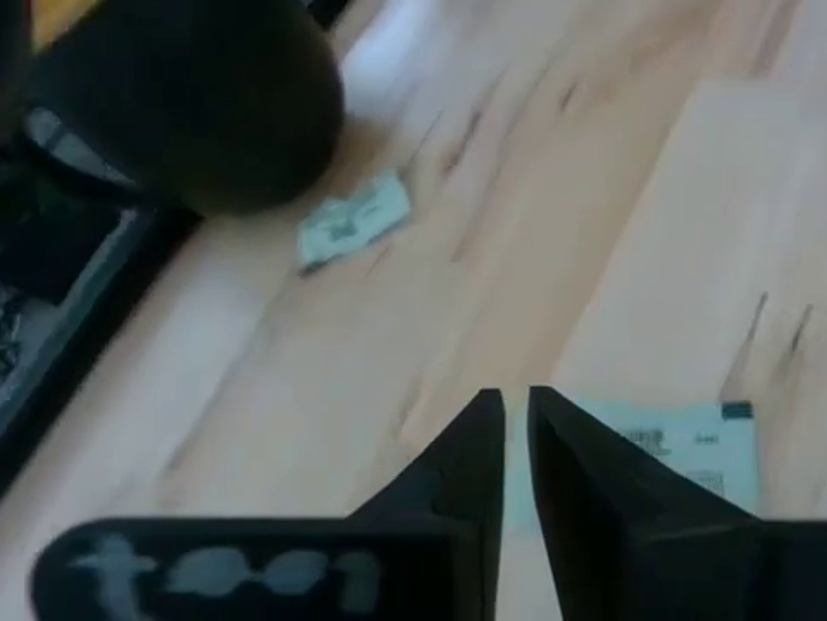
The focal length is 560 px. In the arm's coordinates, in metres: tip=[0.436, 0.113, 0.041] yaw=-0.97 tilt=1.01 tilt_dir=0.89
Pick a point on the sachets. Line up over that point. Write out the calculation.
Sachets: pixel (352, 223)
Where the gripper would land: (582, 478)
Gap right in the image ≈ -0.080 m
Gap up in the image ≈ 0.114 m
Image right, in the arm's axes = (cos(yaw), sin(yaw)) = (cos(-0.97), sin(-0.97)) = (0.565, -0.825)
Image up, in the arm's axes = (-sin(yaw), cos(yaw)) = (0.825, 0.565)
Move = gap right * image right + gap up * image up = -0.080 * (0.565, -0.825) + 0.114 * (0.825, 0.565) = (0.049, 0.130) m
Goal = tip + move = (0.436, 0.113) + (0.049, 0.130) = (0.485, 0.243) m
Length of the move = sqrt(0.049^2 + 0.130^2) = 0.139 m
Lined up already (within 0.02 m)? 0.139 >= 0.02, so no
